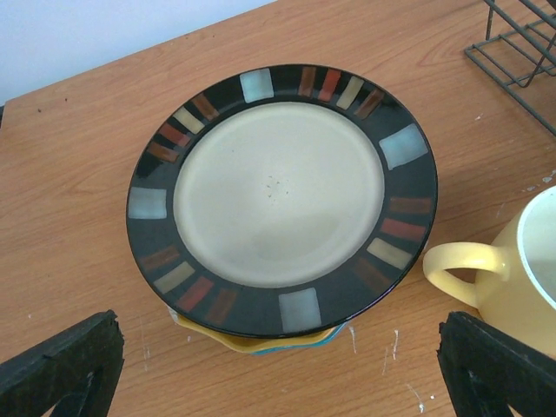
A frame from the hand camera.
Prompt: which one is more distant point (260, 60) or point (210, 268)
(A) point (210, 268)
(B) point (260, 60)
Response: B

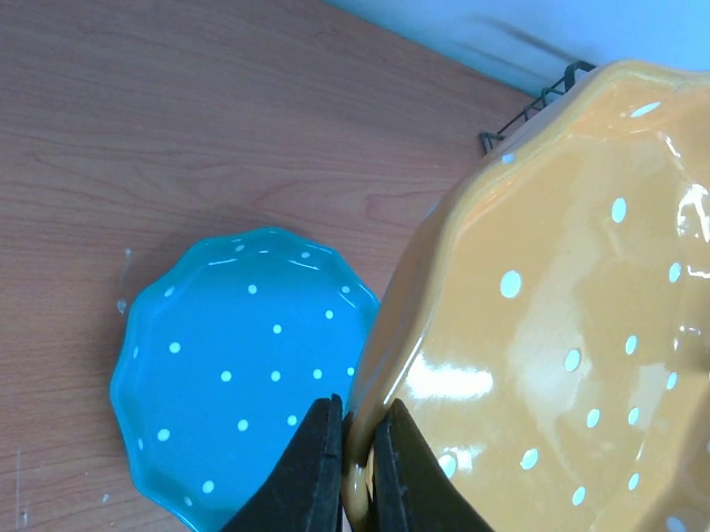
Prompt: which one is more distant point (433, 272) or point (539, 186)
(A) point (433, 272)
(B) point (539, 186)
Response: B

